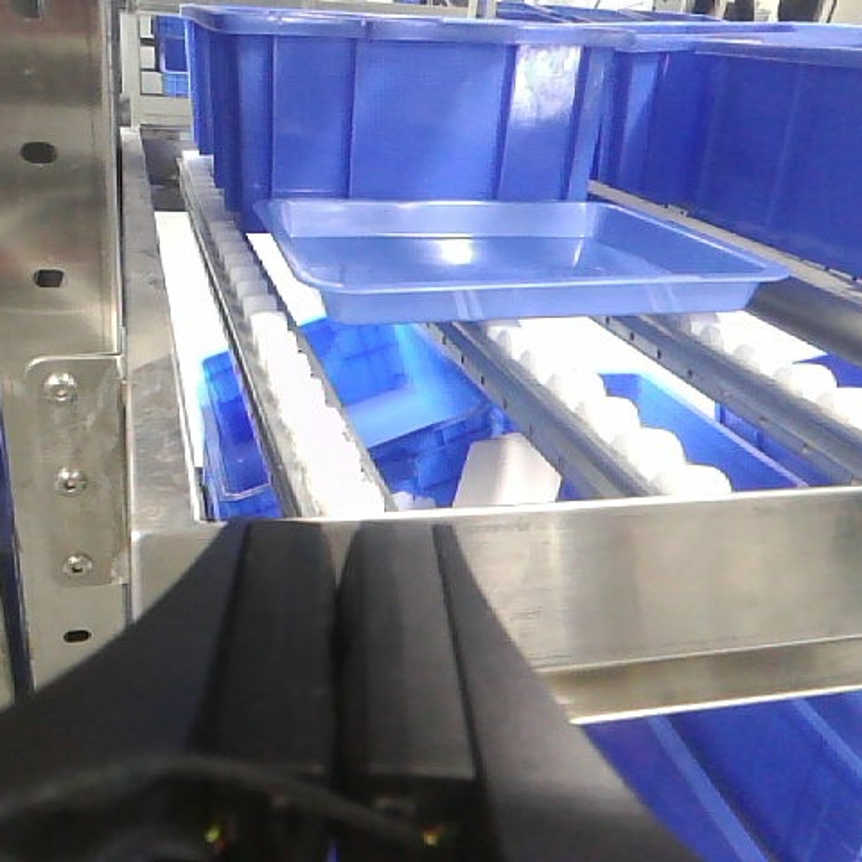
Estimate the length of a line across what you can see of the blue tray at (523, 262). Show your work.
Actual span ≈ 32.3 cm
Opposite edges: (288, 262), (771, 262)
Span in the image = 771 - 288 = 483 px
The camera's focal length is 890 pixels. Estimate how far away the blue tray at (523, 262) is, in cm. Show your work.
Distance from the camera = focal length * actual span / span in the image = 890 * 32.3 / 483 = 59.5 cm
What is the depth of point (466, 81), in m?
0.725
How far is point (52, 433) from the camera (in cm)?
36.2
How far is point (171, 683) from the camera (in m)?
0.076
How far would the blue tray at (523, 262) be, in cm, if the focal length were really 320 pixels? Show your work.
Distance from the camera = focal length * actual span / span in the image = 320 * 32.3 / 483 = 21.4 cm
